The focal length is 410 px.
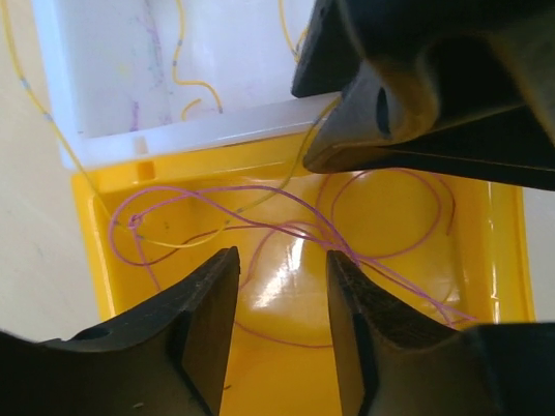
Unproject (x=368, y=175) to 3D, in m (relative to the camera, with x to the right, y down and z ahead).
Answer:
(0.047, -0.017, 0.208)

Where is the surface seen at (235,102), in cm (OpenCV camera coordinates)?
(-2.2, -5.6, 22.0)

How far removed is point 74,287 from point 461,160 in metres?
0.247

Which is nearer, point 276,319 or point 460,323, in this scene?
point 460,323

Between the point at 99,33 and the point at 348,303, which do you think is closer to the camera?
the point at 348,303

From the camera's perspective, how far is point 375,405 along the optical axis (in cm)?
6.4

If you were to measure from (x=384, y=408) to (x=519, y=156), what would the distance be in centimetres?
6.2

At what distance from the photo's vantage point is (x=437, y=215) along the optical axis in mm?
202

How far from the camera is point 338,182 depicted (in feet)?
0.695

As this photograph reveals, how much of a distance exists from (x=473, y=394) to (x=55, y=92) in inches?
6.88

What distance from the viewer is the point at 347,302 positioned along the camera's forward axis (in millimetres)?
94

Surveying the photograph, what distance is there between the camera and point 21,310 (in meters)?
0.276

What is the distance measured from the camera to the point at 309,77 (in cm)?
12.1

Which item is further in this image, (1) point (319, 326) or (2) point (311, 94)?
(1) point (319, 326)

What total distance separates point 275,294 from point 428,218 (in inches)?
3.63

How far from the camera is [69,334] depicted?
0.882 feet

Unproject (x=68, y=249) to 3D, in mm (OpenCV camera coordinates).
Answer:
(-132, 27, 261)

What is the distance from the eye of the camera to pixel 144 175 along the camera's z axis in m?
0.148

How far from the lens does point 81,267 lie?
26.0 cm

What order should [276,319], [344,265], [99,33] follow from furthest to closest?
[276,319], [99,33], [344,265]

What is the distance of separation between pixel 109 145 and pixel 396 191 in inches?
5.31

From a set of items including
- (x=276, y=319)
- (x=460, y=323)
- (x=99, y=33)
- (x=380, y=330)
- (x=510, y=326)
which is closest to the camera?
(x=510, y=326)

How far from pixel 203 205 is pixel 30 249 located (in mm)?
129
